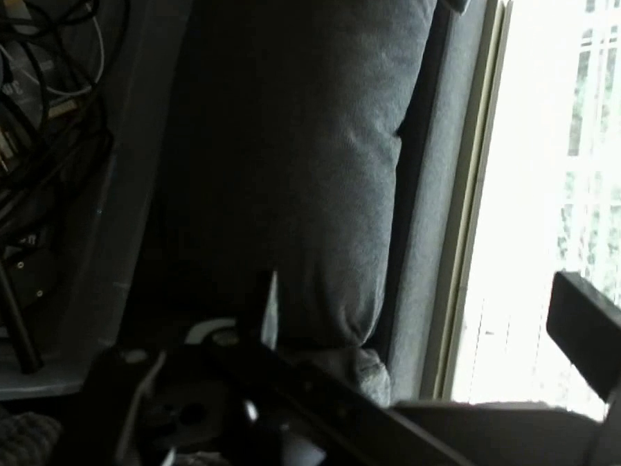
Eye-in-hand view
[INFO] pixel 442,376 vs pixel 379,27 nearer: Pixel 379,27.
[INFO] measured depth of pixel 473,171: 824mm.
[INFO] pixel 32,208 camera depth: 576mm.
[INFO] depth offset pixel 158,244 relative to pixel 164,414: 466mm.
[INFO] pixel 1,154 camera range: 550mm.
